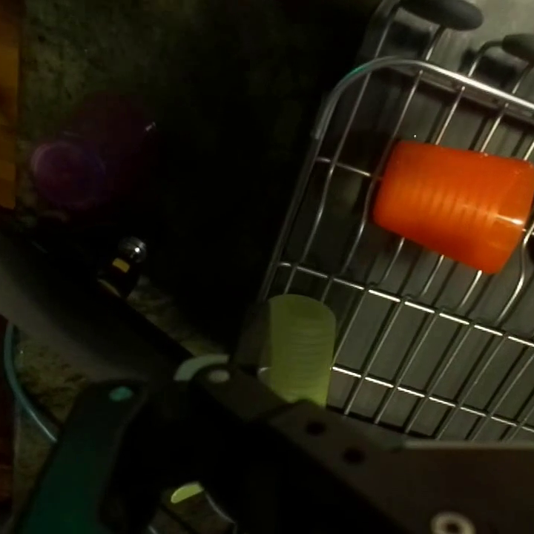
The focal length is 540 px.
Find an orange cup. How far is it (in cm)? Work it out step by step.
Location: (455, 193)
Edges: (382, 176), (524, 223)
Size in pixels = √((524 − 382)² + (223 − 176)²) = 150 px
Real size ≈ 8.9 cm
Depth = focal length × real size / size in pixels = 540 × 8.9 / 150 = 32.0 cm
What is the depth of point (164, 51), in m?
0.403
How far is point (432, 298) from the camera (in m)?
0.453
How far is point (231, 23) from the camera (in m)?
0.391
